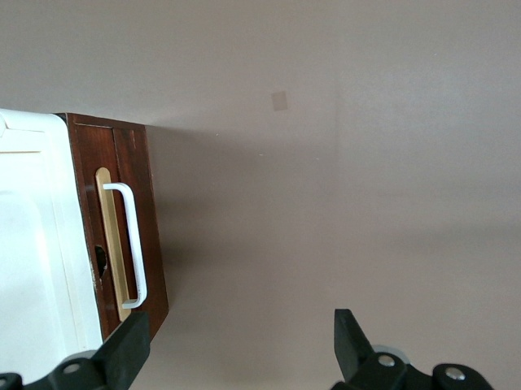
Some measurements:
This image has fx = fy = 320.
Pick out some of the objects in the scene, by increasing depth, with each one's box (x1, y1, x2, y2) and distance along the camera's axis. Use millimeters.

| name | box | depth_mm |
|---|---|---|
| white plastic tray | [0, 110, 102, 383] | 298 |
| brown wooden cabinet | [60, 113, 169, 338] | 441 |

